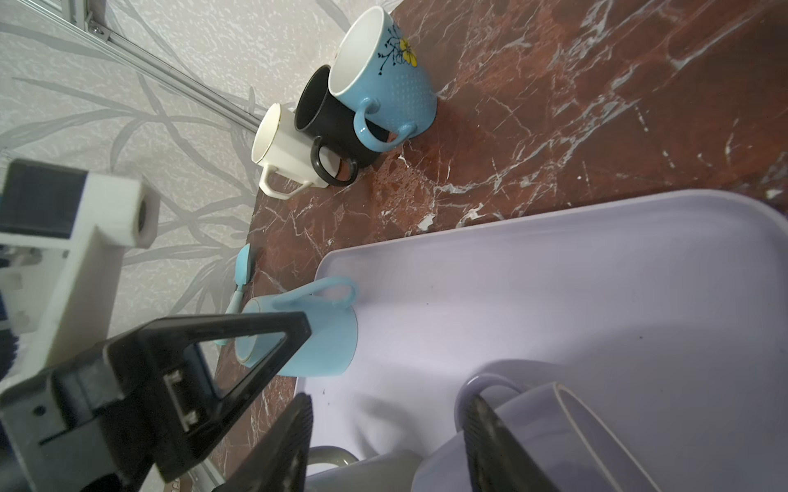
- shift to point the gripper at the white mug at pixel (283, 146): left 12.8 centimeters, up 3.6 centimeters
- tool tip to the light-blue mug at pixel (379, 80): 24.8 centimeters
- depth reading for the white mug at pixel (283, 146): 36.6 centimeters
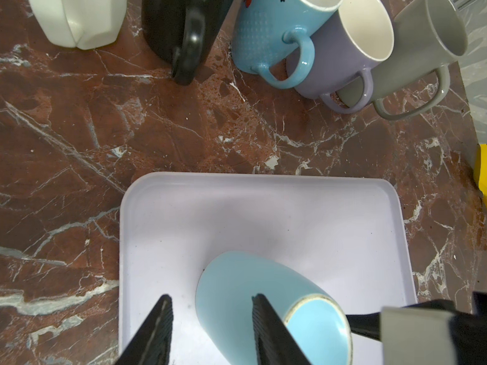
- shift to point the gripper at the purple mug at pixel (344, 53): right 14.1 centimeters, up 10.6 centimeters
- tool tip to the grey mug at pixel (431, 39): 32.6 centimeters
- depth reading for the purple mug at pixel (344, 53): 22.1 centimeters
